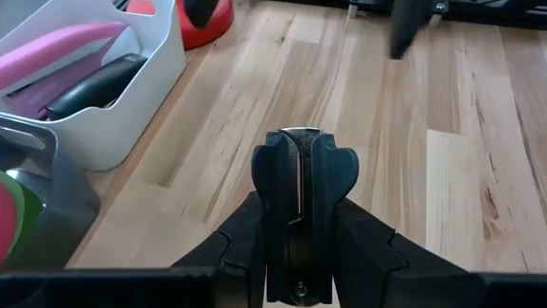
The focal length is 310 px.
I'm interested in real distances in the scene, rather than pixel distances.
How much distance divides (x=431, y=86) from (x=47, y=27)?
423 mm

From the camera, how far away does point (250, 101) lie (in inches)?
13.50

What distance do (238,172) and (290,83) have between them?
0.13 meters

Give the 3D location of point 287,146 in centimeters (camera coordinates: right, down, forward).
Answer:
(0.4, -0.2, 9.3)

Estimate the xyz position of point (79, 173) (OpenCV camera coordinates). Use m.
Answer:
(-0.157, 0.016, 0.242)

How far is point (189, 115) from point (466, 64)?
0.33m

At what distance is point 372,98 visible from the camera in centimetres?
34.1

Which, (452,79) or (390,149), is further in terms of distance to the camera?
(452,79)

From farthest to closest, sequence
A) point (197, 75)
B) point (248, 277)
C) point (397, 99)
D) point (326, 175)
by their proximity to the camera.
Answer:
1. point (197, 75)
2. point (397, 99)
3. point (326, 175)
4. point (248, 277)

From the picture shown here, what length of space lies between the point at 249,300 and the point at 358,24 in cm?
43.3

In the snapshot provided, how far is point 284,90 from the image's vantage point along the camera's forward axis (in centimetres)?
35.2

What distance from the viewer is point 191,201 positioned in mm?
271

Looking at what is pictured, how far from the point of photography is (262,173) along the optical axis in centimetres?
9.2

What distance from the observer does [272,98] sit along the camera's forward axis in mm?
345

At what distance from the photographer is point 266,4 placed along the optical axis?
0.46m

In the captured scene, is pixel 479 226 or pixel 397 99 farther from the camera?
pixel 397 99

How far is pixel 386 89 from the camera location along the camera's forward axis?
1.143 ft

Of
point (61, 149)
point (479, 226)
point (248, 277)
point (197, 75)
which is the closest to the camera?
point (248, 277)

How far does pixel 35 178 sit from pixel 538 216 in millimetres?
450

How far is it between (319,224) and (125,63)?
0.31 m

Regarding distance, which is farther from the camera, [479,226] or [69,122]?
[479,226]

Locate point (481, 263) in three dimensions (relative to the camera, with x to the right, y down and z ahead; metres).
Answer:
(0.159, 0.084, 0.234)

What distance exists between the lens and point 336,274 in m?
0.09
